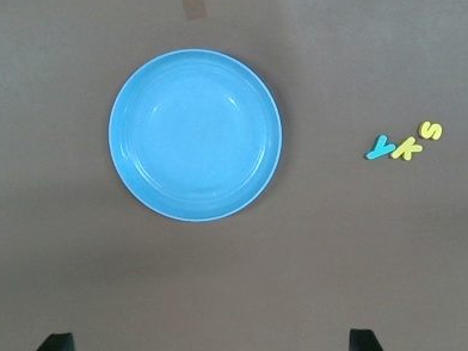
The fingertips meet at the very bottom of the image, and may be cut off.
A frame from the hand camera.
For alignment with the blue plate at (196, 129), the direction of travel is left.
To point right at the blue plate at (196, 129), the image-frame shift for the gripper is up.
